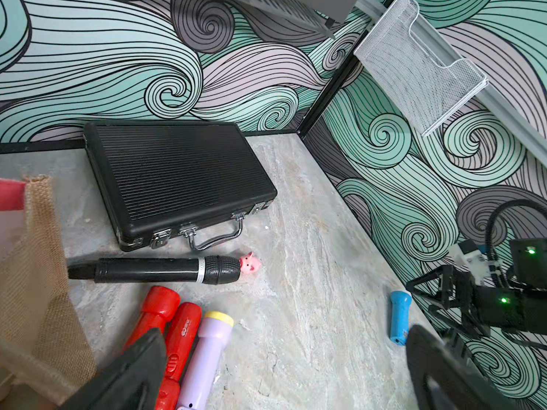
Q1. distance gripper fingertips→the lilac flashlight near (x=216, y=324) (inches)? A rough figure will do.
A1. 12 inches

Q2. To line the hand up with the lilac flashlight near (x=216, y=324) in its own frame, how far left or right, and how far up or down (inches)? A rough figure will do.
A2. 4 inches to the left; 9 inches down

